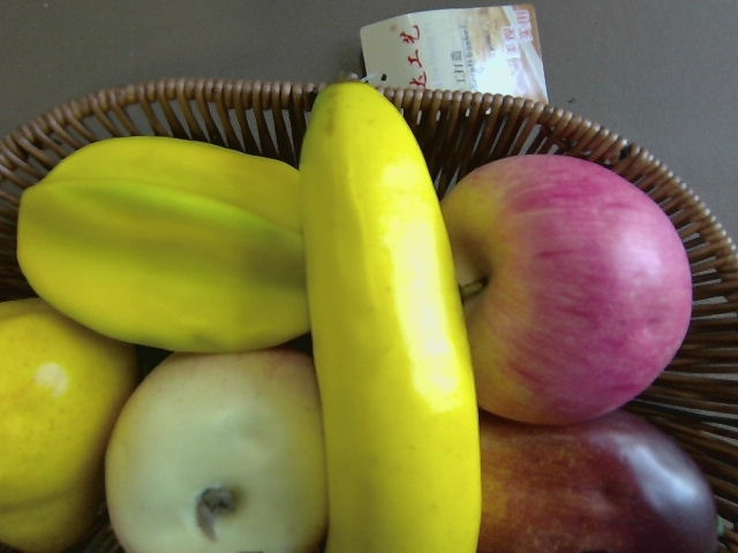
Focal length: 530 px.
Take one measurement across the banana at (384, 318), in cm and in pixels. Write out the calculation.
Real span ≈ 3.8 cm
Edges: (312, 324), (461, 313)
Apparent span = √((461 - 312)² + (324 - 313)²) = 149 px
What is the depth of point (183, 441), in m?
0.15
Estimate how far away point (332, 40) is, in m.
0.22
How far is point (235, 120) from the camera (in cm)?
18.8
